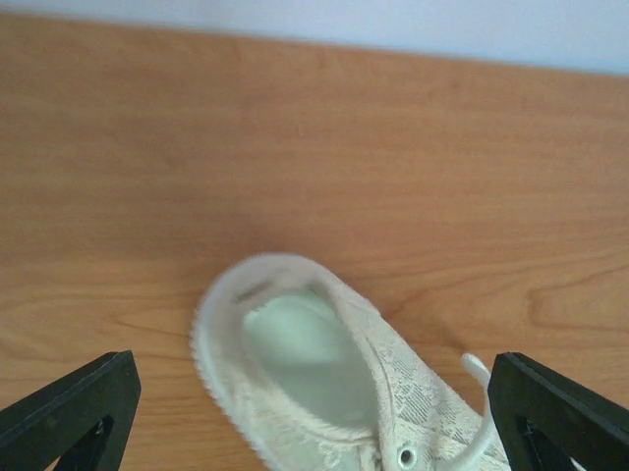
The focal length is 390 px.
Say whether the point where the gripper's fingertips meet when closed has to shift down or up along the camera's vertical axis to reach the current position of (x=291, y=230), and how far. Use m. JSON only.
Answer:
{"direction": "up", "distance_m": 0.039}

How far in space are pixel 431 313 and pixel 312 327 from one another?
0.245 ft

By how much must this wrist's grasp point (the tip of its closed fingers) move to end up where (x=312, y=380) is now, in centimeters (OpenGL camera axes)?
(0.0, -3.7, -9.7)

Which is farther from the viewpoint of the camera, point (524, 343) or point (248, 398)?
point (524, 343)

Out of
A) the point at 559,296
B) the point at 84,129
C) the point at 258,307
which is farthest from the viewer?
the point at 559,296

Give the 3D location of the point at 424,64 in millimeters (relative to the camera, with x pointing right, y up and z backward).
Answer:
(87, 133, -294)

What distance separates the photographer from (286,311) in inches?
8.06

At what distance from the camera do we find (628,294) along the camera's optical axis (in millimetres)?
259

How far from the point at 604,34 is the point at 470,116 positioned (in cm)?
13.3

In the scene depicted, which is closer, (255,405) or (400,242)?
(255,405)

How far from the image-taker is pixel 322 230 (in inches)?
9.11

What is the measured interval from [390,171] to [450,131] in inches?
2.43

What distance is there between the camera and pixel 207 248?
8.46 inches

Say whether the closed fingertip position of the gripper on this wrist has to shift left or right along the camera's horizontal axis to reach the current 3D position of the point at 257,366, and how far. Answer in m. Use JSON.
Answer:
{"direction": "left", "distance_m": 0.027}

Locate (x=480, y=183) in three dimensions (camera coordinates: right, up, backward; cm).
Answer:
(11.8, 3.8, -26.6)

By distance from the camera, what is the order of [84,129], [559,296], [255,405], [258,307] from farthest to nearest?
[559,296] → [84,129] → [258,307] → [255,405]

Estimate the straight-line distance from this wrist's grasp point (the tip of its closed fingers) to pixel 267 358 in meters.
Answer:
0.106

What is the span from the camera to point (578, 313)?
24.6 centimetres

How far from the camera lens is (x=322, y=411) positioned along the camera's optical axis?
0.180 m

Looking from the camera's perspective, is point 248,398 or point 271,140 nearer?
point 248,398

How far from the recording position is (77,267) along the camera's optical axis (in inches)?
7.82

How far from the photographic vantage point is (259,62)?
0.264 m

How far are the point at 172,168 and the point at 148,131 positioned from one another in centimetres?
2.9

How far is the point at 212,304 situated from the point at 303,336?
50 mm

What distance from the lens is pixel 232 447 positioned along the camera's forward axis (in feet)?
0.607

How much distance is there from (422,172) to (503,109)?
3.85 inches

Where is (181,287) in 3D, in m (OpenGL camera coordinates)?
(-0.069, -0.027, -0.205)
